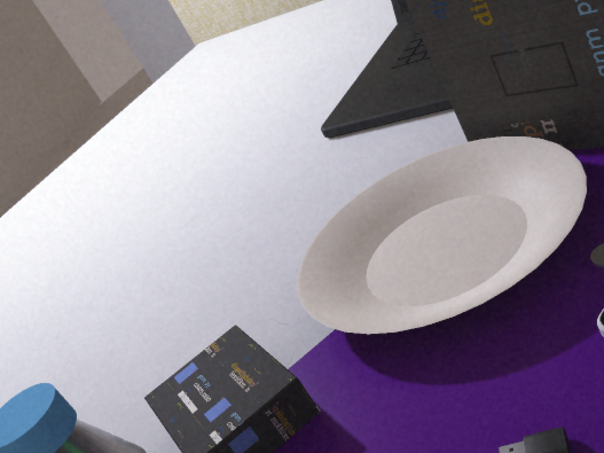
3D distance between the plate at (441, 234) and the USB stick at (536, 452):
8 inches
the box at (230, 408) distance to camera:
17 inches
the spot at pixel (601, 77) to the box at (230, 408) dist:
12 inches
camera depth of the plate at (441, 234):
20 inches
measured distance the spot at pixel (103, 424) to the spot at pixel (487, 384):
11 inches
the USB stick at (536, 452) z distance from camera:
13 inches
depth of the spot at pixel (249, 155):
33 inches
